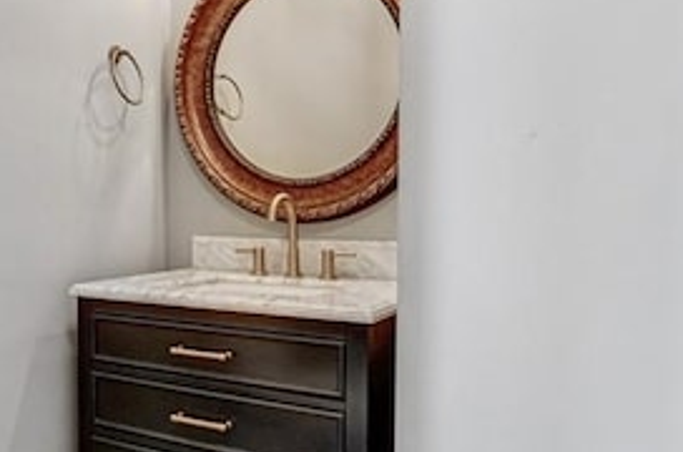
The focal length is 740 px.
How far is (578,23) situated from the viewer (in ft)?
3.67

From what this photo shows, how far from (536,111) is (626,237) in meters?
0.21

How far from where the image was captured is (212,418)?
5.73ft

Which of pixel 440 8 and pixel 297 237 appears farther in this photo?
pixel 297 237

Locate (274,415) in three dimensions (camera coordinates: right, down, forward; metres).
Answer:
(-0.16, 0.42, 1.69)

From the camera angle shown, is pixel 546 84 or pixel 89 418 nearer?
pixel 546 84

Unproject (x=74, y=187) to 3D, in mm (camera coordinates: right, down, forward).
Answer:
(-754, -108, 1980)

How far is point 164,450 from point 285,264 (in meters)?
0.69

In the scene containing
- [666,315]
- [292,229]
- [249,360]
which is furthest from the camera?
[292,229]

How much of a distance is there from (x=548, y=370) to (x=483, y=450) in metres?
0.16

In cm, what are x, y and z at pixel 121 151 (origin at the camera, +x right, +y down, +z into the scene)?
(-68, -23, 219)

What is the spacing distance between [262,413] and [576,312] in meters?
0.81

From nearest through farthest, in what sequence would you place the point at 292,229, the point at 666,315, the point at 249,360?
the point at 666,315, the point at 249,360, the point at 292,229

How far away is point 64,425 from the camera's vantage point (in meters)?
1.98

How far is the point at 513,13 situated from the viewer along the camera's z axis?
115cm

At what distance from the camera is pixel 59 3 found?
189 centimetres

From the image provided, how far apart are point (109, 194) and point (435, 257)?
125cm

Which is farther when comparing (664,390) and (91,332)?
(91,332)

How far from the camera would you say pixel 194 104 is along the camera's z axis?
2.33 metres

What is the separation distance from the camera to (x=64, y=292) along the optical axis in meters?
1.96

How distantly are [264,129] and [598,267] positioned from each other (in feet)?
4.39

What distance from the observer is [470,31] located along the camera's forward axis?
46.1 inches

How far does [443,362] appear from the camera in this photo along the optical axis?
3.99ft
